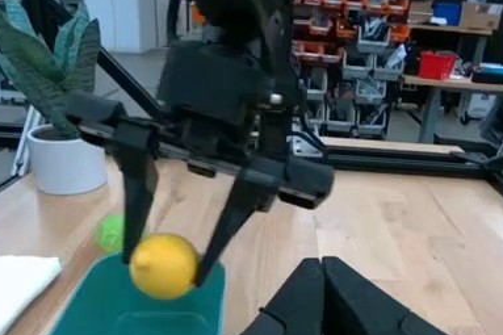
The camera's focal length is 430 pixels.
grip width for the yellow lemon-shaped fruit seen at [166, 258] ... 4.3 centimeters
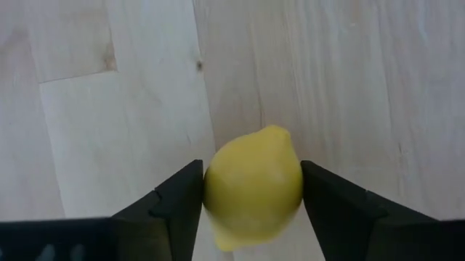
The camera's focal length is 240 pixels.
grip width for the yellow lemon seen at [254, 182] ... 4.0 centimeters
